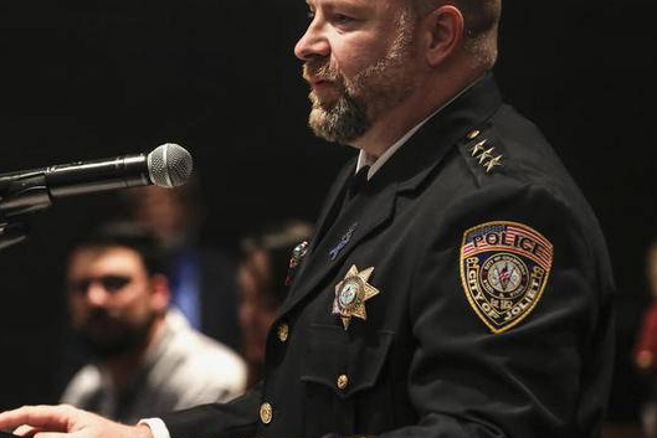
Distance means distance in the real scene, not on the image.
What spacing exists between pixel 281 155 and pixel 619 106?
136 centimetres

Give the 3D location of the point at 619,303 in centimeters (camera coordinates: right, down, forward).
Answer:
(112, 32, 1084)

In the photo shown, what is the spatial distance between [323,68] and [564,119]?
6563mm

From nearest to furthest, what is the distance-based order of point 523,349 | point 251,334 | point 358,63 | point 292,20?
point 523,349, point 358,63, point 251,334, point 292,20

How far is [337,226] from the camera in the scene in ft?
11.9

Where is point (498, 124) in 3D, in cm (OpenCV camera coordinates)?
(21, -12, 353)

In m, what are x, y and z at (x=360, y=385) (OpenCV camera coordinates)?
(0.04, 0.19, 3.21)

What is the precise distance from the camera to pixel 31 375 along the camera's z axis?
450 inches

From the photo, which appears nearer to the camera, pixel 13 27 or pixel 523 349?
pixel 523 349

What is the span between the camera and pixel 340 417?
328 cm

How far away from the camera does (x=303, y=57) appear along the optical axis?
12.0 ft

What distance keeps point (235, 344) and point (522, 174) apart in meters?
6.05

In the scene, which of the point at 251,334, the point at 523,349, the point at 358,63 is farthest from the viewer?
the point at 251,334

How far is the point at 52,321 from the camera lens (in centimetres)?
1136

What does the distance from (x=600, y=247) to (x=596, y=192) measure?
7.24 meters

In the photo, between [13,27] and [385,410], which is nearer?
[385,410]

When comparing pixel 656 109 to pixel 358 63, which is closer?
pixel 358 63

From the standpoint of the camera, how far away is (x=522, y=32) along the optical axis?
385 inches

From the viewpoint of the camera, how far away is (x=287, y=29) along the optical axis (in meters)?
10.3

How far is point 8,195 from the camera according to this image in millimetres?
3191

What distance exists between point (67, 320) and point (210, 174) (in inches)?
32.3

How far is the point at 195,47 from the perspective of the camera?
10715 millimetres

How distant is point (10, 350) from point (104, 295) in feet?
13.8
